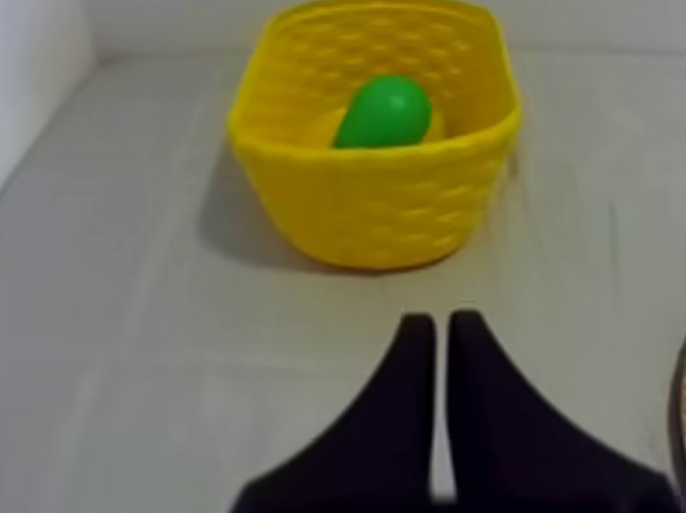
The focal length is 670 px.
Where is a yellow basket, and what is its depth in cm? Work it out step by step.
Location: (377, 209)
Opposite edges: (228, 132), (515, 132)
Size in the image = 515 − 228 = 287 px
Actual size ≈ 18.2 cm
Distance = focal length × actual size ÷ size in the image = 670 × 18.2 ÷ 287 = 42.5 cm
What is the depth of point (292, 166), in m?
0.395
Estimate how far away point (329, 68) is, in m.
0.576
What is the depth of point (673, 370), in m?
0.405
